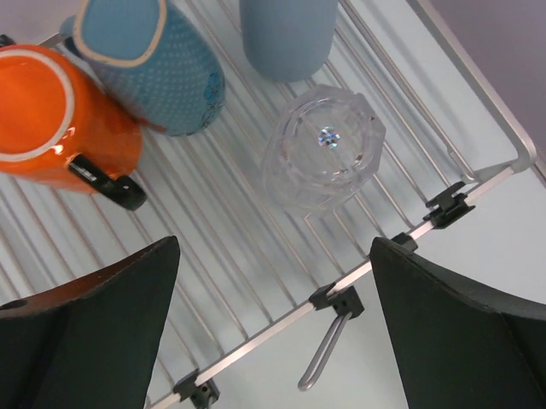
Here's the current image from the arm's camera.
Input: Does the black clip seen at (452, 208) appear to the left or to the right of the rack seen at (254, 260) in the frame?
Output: right
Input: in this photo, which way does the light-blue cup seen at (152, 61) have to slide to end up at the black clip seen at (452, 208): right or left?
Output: right
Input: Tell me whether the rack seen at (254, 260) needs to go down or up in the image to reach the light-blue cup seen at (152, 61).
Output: up
